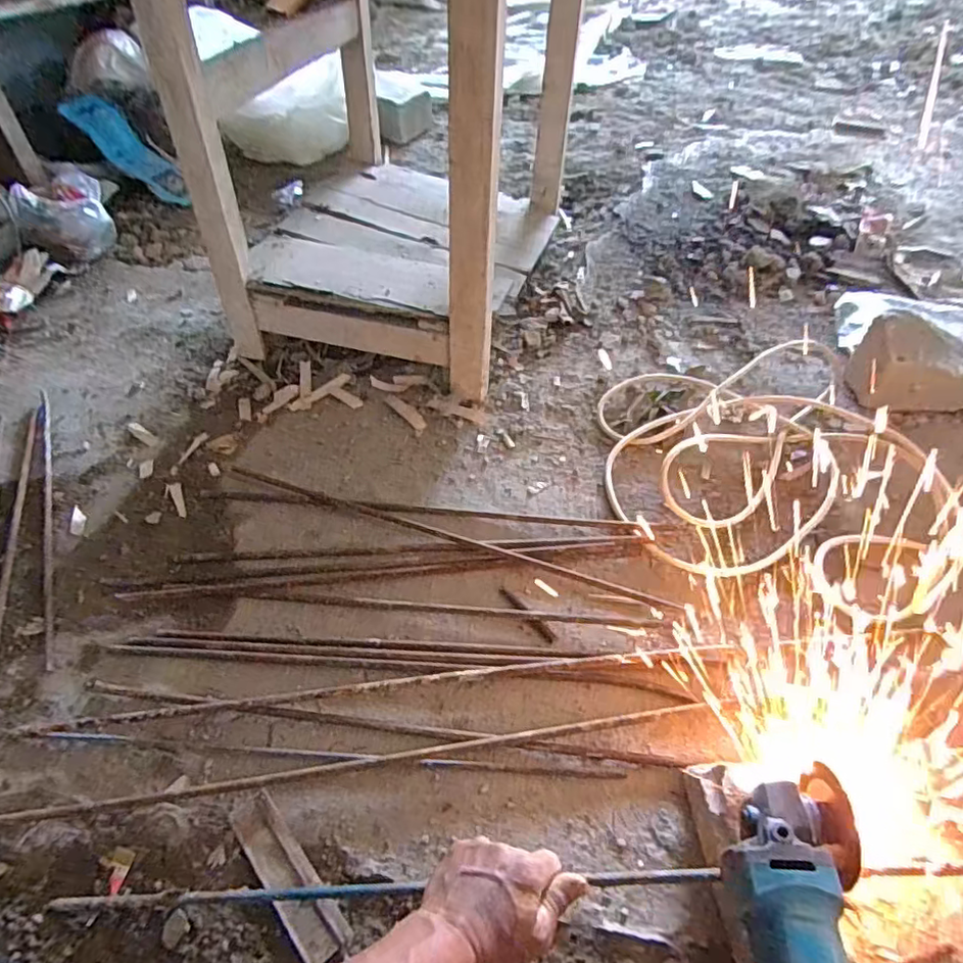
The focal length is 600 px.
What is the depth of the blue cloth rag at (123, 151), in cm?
146.7
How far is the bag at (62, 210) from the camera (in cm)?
126.4
